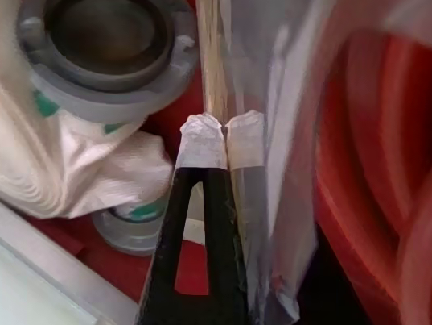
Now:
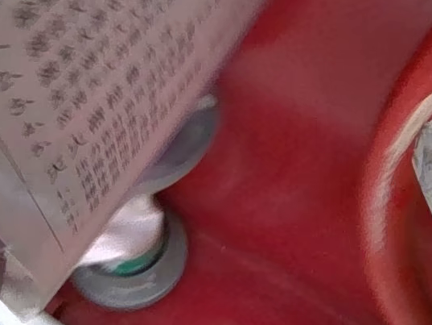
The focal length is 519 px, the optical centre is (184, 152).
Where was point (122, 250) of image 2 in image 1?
[133, 195]
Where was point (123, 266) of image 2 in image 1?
[135, 212]
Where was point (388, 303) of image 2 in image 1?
[331, 210]
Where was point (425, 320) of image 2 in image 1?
[370, 230]
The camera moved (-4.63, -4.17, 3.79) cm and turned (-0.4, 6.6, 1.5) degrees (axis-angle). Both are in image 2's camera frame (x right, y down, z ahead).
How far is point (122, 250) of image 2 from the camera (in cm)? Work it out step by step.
Match in image 1: (133, 195)
Lens distortion: small
Corrected for the turn = (133, 195) rotated by (0.4, -6.6, -1.5) degrees = (73, 194)
Parallax in y = 194 − 250 = -56 px
Pixels from centre = 194 − 152 = 42 px
Depth = (focal length × move down − pixels from centre × move ahead) / parallax = (519 × (-4.17) − 42 × 3.79) / (-56) = (-2164.23 − 159.18) / (-56) = -2323.41 / (-56) = 41.5 cm
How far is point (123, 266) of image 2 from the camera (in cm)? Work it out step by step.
Match in image 1: (135, 212)
Lens distortion: small
Corrected for the turn = (135, 212) rotated by (0.4, -6.6, -1.5) degrees = (75, 211)
Parallax in y = 211 − 266 = -55 px
Pixels from centre = 211 − 152 = 59 px
Depth = (focal length × move down − pixels from centre × move ahead) / parallax = (519 × (-4.17) − 59 × 3.79) / (-55) = (-2164.23 − 223.61) / (-55) = -2387.84 / (-55) = 43.4 cm
